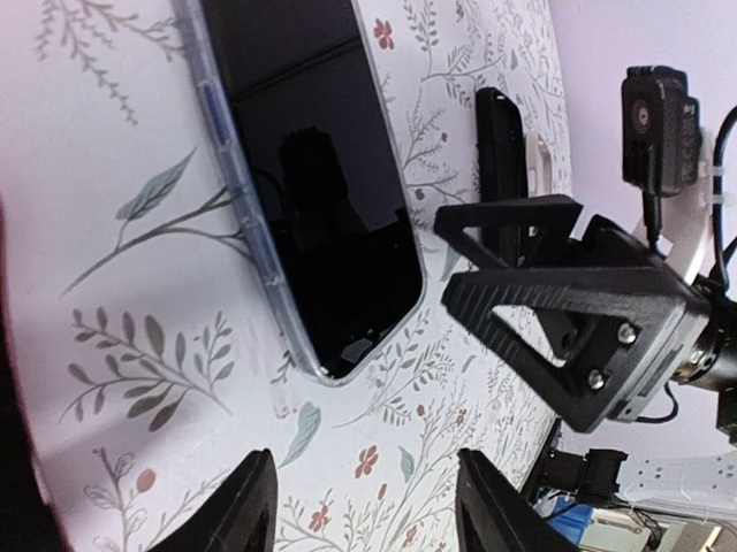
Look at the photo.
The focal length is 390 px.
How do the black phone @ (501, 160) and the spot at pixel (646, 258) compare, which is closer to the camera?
The spot at pixel (646, 258)

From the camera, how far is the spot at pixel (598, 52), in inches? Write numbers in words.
Nineteen inches

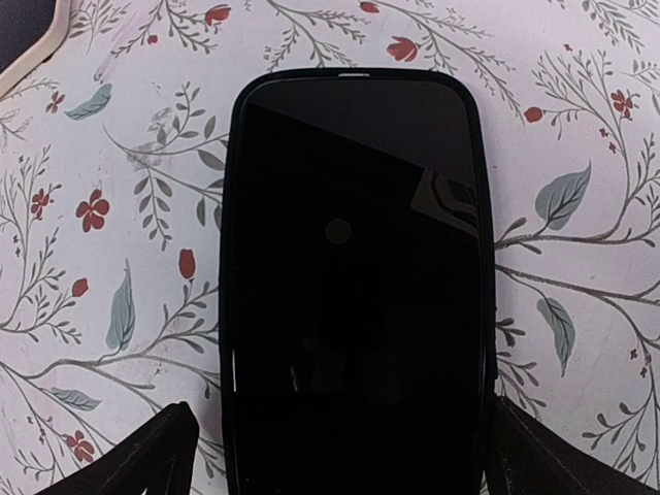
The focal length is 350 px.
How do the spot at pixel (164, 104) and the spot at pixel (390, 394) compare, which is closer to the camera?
The spot at pixel (390, 394)

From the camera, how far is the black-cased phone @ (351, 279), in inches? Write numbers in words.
Four inches

